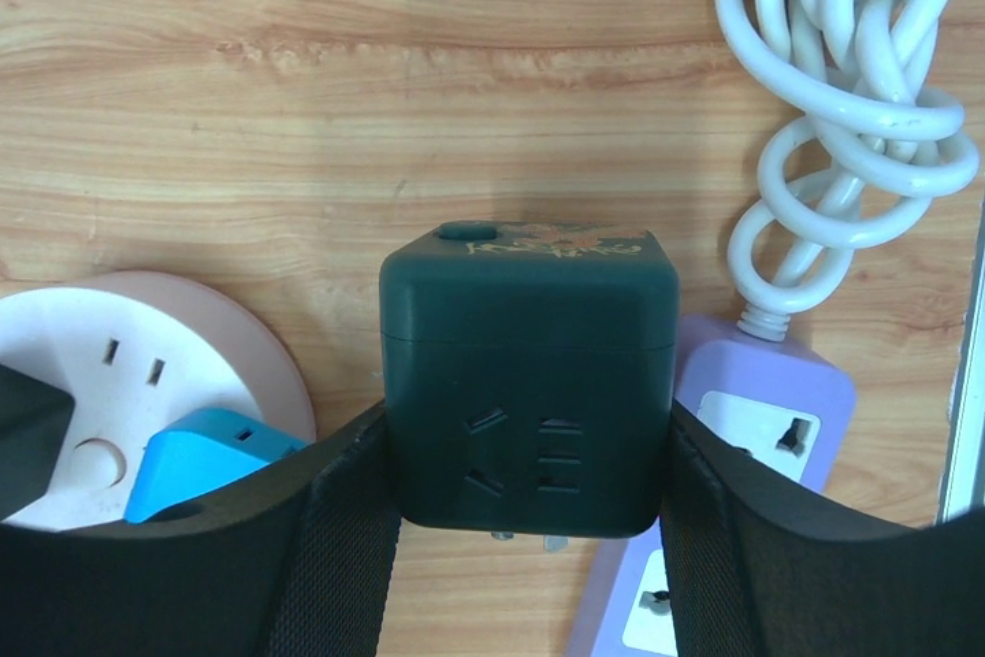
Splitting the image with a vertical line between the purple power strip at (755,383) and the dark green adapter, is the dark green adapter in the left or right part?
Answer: Left
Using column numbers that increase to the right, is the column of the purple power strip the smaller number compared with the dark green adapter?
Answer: No
